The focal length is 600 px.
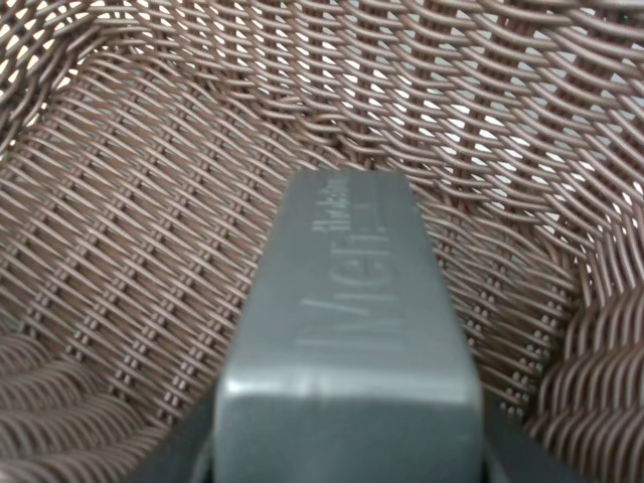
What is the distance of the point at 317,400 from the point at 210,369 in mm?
150

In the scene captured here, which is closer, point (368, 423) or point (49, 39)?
point (368, 423)

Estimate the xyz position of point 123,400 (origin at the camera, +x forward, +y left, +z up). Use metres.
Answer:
(0.218, 0.071, -0.055)

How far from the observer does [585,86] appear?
0.610 ft

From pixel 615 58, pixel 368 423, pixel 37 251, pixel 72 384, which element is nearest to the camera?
pixel 368 423

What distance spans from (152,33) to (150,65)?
0.015 meters

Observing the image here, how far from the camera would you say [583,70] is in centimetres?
18.1

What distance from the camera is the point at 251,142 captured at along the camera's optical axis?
10.19 inches

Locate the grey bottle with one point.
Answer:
(348, 321)

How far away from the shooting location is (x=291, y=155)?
256 mm

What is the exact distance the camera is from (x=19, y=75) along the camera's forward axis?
0.257m

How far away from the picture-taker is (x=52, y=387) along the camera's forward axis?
0.194m

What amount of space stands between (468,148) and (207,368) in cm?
12.5

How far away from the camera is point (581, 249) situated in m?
0.226

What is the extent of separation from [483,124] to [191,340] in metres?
0.131

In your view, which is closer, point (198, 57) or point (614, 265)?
point (614, 265)

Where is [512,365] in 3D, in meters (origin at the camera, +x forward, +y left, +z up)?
(0.217, -0.068, -0.043)

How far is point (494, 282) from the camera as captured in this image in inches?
9.04
